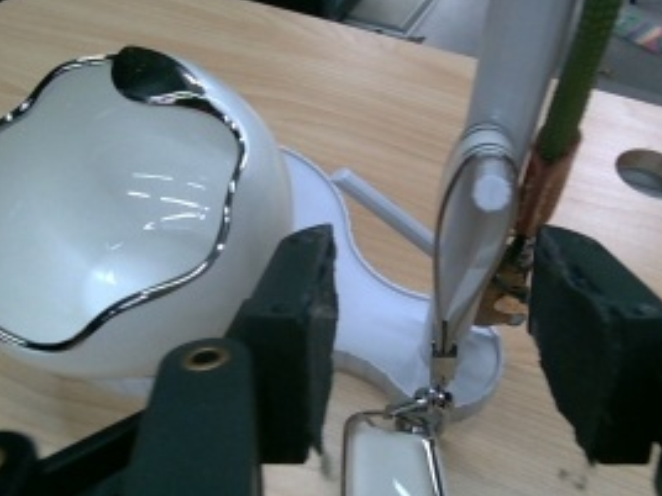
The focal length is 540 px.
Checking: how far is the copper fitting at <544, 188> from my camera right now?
around 15.2 centimeters
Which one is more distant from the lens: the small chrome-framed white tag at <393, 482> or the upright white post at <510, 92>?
the small chrome-framed white tag
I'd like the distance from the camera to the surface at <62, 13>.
around 47.9 centimeters
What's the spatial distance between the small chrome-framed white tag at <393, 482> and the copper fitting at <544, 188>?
around 12.4 centimeters
